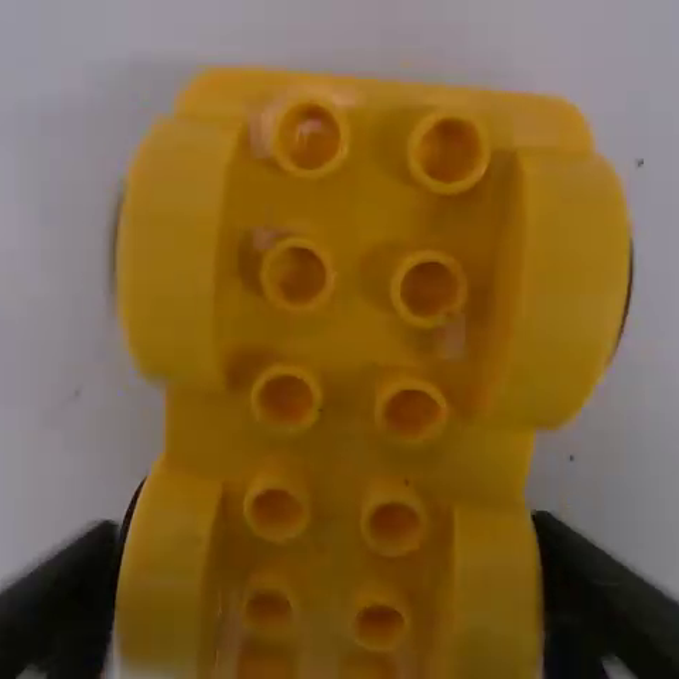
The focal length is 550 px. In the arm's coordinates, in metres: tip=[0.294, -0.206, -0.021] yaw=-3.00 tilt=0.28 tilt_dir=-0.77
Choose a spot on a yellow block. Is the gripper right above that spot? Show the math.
Yellow block: at (374, 269)
Spot straight below the gripper: (324, 545)
Gap right in the picture: about 0.009 m
Gap up in the picture: about 0.048 m
Picture right, in the arm's axes = (cos(yaw), sin(yaw)) = (cos(-3.00), sin(-3.00)) = (-0.990, -0.141)
Picture up, in the arm's axes = (-sin(yaw), cos(yaw)) = (0.141, -0.990)
Move = gap right * picture right + gap up * picture up = 0.009 * (-0.990, -0.141) + 0.048 * (0.141, -0.990) = (-0.002, -0.049) m
New position = tip + move = (0.294, -0.206) + (-0.002, -0.049) = (0.292, -0.255) m
Length of the move = sqrt((-0.002)^2 + (-0.049)^2) = 0.049 m
Lined up (within 0.02 m)? 0.049 >= 0.02, so no
